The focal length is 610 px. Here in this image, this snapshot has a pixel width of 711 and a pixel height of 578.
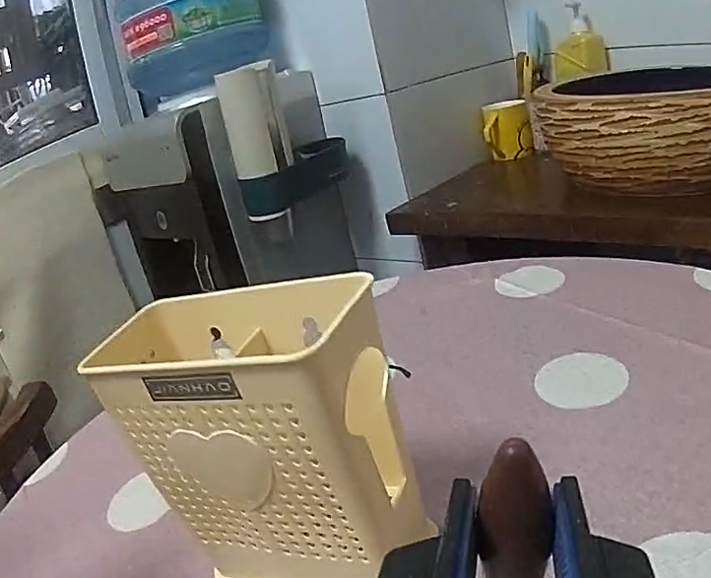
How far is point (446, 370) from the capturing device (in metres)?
0.48

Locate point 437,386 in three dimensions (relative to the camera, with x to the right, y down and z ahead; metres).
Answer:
(0.063, 0.075, 0.463)

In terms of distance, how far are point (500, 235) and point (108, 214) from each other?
2.540 ft

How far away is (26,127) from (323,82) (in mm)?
621

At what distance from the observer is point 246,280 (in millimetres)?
1002

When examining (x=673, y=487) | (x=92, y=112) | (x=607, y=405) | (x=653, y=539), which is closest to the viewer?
(x=653, y=539)

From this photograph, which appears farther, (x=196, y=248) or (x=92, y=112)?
(x=92, y=112)

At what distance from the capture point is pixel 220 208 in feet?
3.10

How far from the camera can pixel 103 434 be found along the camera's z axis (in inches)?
21.88

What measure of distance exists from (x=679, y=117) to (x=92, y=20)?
1103 millimetres

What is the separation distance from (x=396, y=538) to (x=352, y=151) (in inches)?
34.17

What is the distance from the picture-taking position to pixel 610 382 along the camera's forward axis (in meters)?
0.40

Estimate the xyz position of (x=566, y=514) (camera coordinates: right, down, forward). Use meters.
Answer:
(0.035, 0.039, 0.095)

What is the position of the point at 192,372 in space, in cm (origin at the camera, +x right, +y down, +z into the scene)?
(-6.8, 3.3, 24.3)

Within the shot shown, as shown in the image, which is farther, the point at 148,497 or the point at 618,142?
the point at 618,142

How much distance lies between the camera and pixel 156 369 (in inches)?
9.89

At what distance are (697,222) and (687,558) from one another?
1.610 ft

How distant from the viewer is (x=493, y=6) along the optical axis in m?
1.13

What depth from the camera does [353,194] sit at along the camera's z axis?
1106 millimetres

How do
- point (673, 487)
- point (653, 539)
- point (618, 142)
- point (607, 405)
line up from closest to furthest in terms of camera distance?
point (653, 539) < point (673, 487) < point (607, 405) < point (618, 142)

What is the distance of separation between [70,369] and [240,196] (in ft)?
1.64

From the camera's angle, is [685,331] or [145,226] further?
[145,226]

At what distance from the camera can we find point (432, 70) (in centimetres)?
102.5
